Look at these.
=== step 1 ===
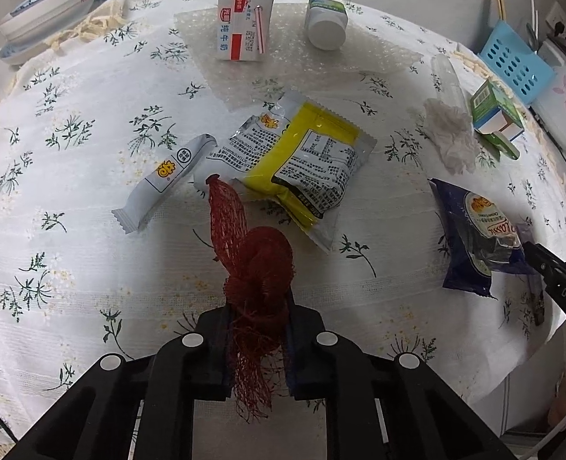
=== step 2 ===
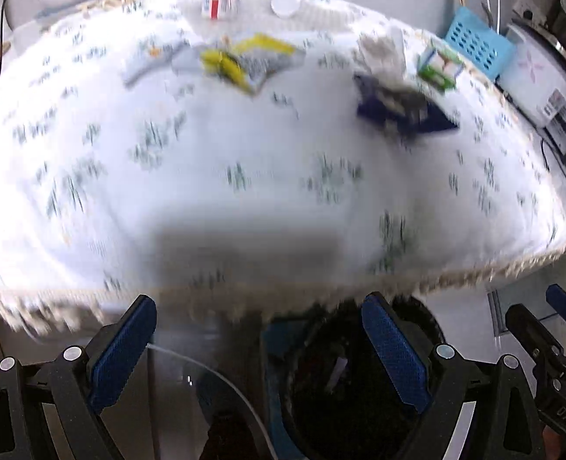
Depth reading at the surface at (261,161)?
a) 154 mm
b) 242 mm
a
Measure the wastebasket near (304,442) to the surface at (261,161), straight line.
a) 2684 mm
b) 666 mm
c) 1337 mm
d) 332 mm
d
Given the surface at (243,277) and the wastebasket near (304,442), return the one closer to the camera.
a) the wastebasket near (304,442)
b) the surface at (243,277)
b
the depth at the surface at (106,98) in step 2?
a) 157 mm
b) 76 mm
a
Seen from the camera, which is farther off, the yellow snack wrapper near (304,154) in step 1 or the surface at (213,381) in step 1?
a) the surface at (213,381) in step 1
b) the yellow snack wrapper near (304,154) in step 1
b
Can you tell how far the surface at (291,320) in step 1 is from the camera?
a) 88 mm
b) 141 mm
a
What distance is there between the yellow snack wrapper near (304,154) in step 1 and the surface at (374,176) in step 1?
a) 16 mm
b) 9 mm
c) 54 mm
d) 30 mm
c
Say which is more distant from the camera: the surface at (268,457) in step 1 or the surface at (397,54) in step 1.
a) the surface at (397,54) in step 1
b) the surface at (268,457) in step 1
a
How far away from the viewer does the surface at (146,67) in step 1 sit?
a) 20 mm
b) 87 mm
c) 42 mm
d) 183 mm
d
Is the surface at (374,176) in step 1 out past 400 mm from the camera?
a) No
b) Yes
a
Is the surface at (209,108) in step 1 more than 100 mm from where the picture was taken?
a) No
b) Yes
b
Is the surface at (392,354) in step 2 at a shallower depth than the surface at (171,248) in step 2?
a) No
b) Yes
b
